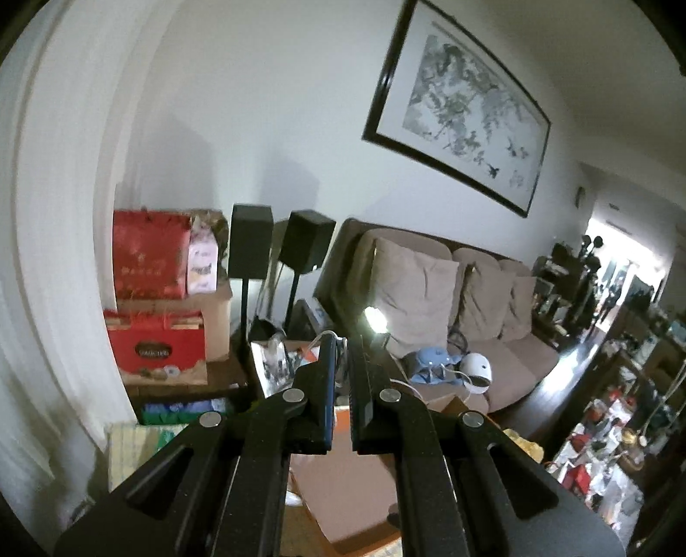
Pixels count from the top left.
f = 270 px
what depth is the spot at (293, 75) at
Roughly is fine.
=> ~84cm.
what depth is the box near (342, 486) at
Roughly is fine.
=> ~42cm.
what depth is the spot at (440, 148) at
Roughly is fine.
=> ~125cm.
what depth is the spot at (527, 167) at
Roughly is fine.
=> ~162cm.
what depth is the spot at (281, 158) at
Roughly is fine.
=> ~99cm.
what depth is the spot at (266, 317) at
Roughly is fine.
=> ~130cm.
